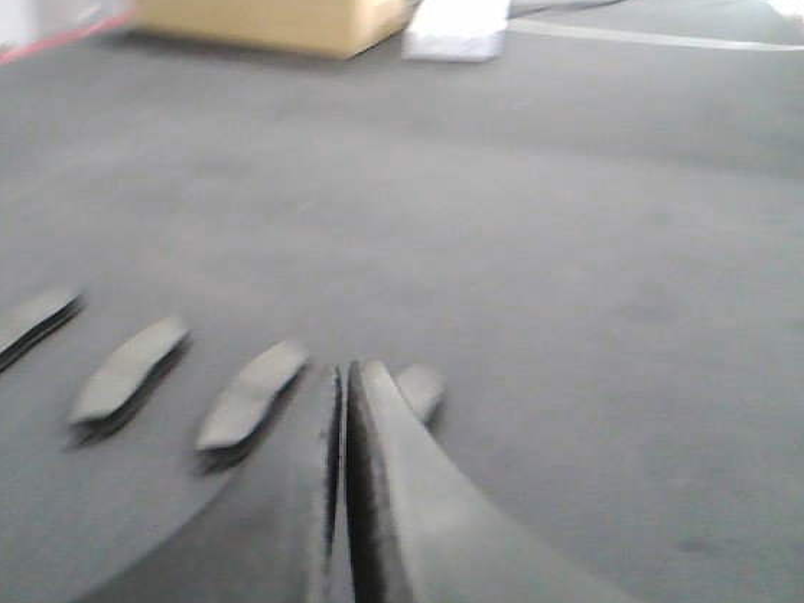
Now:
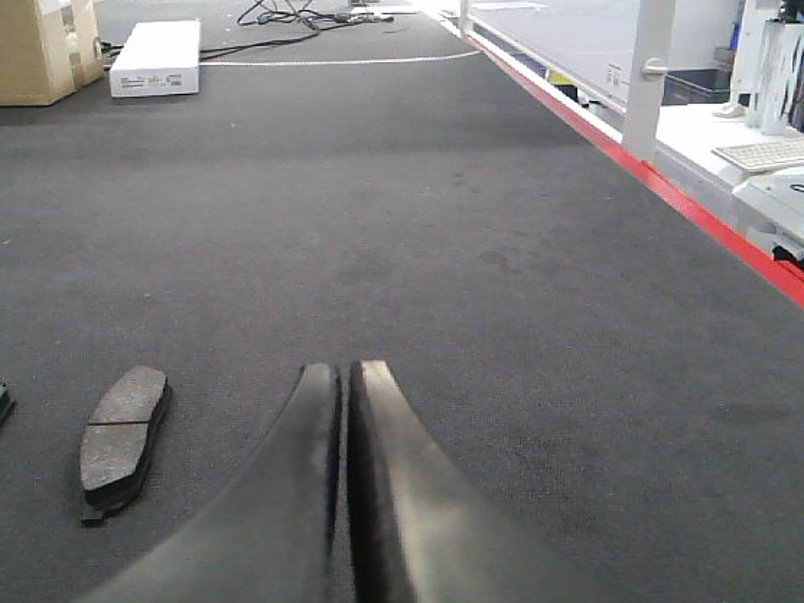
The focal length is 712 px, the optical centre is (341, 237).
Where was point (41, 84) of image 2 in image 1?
[347, 36]
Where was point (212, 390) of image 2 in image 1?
[480, 406]
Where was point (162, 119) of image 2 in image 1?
[454, 86]
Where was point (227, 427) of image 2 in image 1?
[491, 451]
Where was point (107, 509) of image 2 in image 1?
hidden
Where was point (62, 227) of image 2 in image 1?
[356, 195]
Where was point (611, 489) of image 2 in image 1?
out of view
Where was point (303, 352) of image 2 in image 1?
[572, 390]
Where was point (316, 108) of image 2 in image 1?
[616, 95]
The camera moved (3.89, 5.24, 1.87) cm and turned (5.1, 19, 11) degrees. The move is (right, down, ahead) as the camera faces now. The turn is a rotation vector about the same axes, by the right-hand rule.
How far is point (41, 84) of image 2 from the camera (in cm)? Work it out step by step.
In image 1: (347, 36)
Lens distortion: small
Without the rotation = (347, 36) rotated by (-5.1, -19, -11) degrees = (71, 119)
Disparity in y = 119 − 84 = 35 px
Pixels from centre = 119 − 237 = -118 px
Depth = (focal length × move down − pixels from centre × move ahead) / disparity = (712 × 5.24 − (-118) × 1.87) / 35 = (3730.88 − (-220.66)) / 35 = 3951.54 / 35 = 112.9 cm
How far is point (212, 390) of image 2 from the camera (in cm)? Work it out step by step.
In image 1: (480, 406)
Lens distortion: small
Without the rotation = (480, 406) rotated by (-5.1, -19, -11) degrees = (280, 464)
Disparity in y = 464 − 390 = 74 px
Pixels from centre = 464 − 237 = 227 px
Depth = (focal length × move down − pixels from centre × move ahead) / disparity = (712 × 5.24 − 227 × 1.87) / 74 = (3730.88 − 424.49) / 74 = 3306.39 / 74 = 44.7 cm
